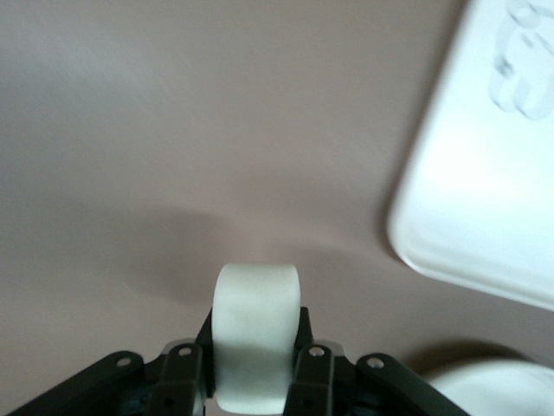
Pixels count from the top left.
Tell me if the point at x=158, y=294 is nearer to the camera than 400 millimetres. Yes
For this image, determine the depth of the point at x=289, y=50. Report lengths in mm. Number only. 209
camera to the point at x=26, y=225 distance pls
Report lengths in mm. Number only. 217
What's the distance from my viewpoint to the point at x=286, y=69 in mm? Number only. 211
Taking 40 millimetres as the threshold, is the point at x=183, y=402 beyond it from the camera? Yes
